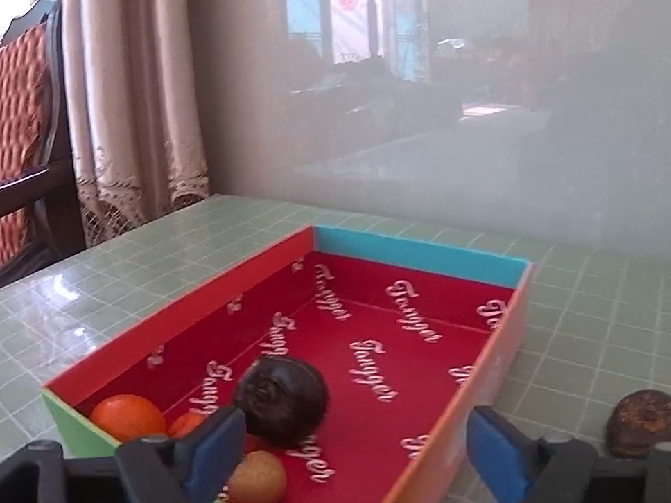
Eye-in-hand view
Prompt: I'm wondering whether the dark wrinkled fruit at x=282, y=396 is less wide than 70 mm.
Response: yes

Prompt: Using depth, how far is the dark wrinkled fruit at x=282, y=396 from the box at x=412, y=330? Report lengths in millimeters. No need to be exact.
Response: 135

